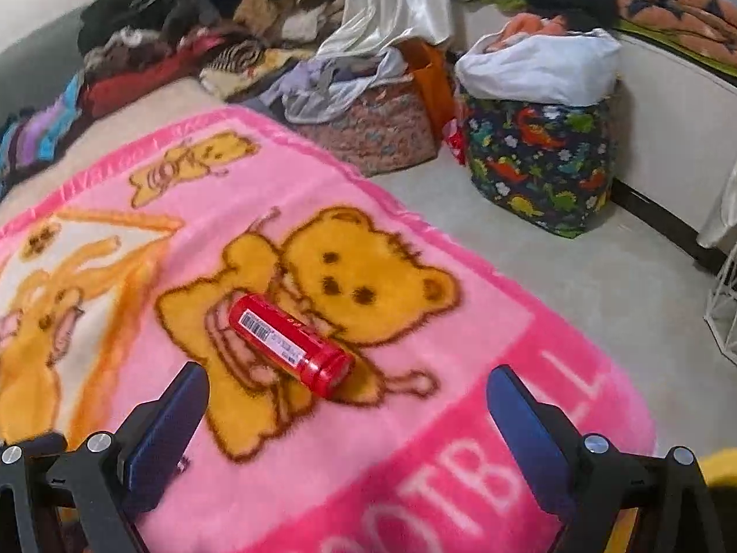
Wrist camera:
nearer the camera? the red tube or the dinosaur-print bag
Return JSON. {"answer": "red tube"}
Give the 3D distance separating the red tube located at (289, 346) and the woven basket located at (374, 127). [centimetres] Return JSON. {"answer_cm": 113.0}
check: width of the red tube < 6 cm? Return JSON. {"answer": true}
